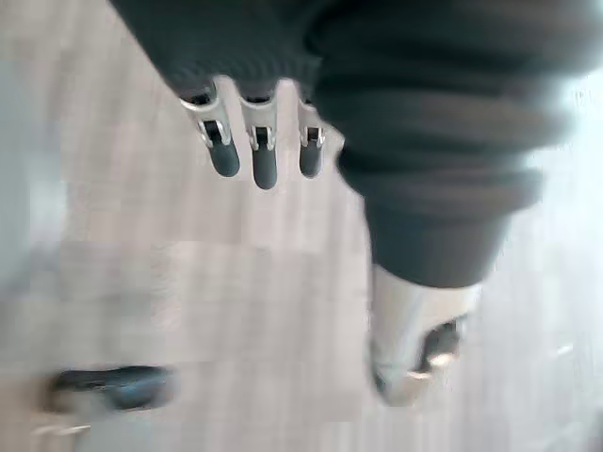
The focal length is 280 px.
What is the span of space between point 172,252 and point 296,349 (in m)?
0.369

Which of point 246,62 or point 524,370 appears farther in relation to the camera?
point 524,370

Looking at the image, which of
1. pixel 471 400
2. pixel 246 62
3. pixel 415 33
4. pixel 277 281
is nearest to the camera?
pixel 415 33

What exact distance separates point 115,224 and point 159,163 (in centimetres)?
15.4

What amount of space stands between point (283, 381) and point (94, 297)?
1.434 feet

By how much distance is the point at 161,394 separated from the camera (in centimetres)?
52.1

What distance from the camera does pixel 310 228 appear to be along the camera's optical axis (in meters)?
0.753

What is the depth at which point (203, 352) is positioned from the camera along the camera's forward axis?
0.607 metres

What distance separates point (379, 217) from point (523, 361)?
1.370m

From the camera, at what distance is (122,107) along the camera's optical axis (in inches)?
23.51

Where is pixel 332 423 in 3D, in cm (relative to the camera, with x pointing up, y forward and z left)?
(-48.4, 72.3, -6.1)

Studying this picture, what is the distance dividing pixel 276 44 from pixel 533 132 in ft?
0.195

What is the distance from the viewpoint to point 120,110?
595mm

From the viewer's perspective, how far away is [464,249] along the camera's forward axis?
0.074m

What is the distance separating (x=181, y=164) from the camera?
0.629 meters

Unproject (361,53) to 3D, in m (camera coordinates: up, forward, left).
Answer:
(0.034, 0.054, -0.010)

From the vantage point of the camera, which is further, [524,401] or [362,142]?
[524,401]

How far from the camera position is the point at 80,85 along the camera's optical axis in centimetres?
57.4

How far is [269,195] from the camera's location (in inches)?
27.89

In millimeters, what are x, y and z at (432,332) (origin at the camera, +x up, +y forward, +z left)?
(-29, 83, -37)

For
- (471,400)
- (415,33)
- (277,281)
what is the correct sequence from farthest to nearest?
1. (471,400)
2. (277,281)
3. (415,33)

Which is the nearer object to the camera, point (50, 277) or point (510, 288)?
point (50, 277)

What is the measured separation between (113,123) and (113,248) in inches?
10.08
